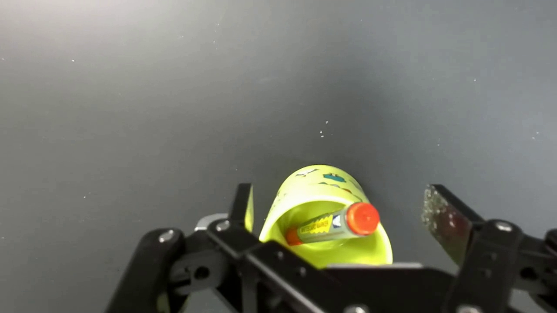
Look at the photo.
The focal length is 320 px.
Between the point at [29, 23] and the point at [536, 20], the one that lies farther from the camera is the point at [29, 23].
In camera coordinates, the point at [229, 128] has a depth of 29.3 cm.
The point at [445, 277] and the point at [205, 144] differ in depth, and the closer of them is the point at [445, 277].
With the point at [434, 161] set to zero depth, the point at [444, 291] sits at -19.4 cm.
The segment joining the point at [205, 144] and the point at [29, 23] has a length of 19.4 cm.
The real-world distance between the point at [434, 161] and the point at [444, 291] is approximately 21.7 cm.
